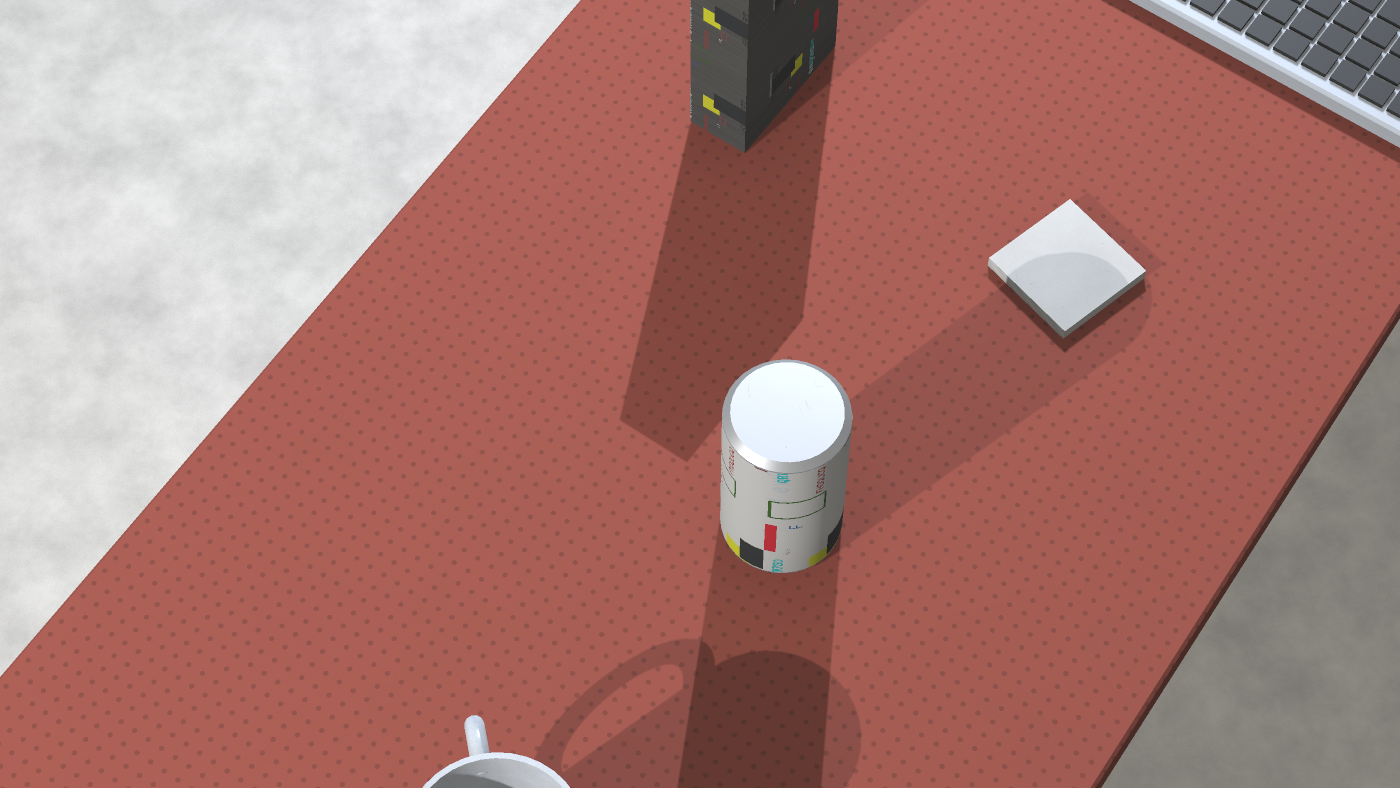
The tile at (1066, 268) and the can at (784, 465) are 0.27 metres apart.
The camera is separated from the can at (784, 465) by 1.43 metres.
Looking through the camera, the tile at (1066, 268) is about 1.62 metres away.
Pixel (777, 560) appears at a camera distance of 1.52 metres.
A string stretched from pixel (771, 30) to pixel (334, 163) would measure 0.94 metres.
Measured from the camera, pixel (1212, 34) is 1.70 metres away.
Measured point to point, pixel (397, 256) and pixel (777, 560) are 0.30 metres apart.
